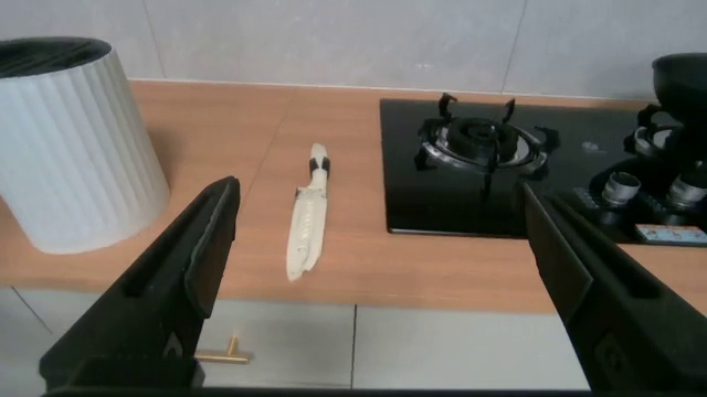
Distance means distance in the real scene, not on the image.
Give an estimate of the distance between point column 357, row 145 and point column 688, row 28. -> approx. 841 millimetres
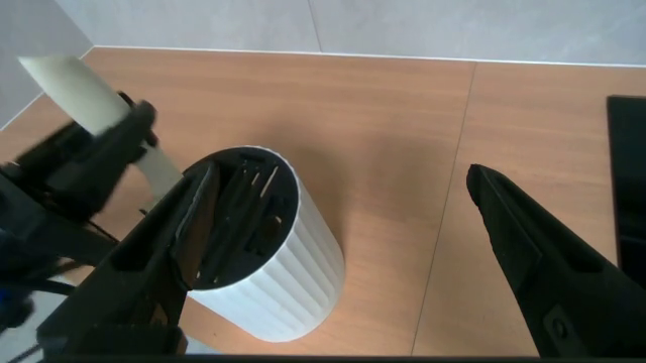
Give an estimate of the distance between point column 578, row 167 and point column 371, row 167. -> approx. 293 millimetres
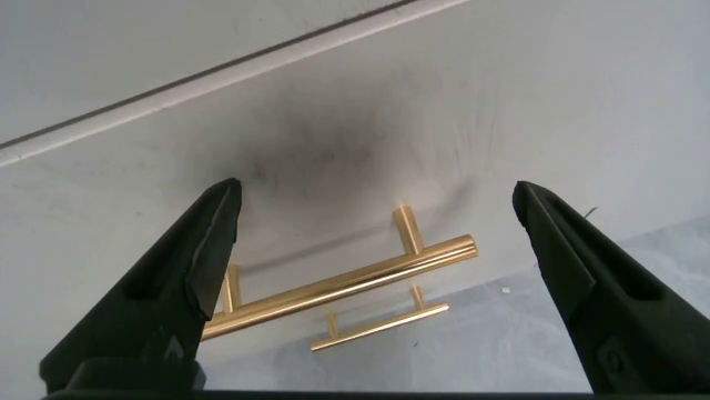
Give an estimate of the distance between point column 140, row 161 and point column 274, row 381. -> approx. 569 millimetres
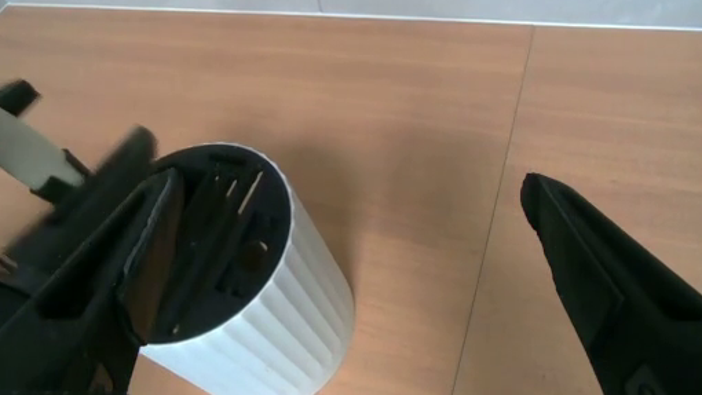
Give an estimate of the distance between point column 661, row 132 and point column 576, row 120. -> approx. 85 millimetres
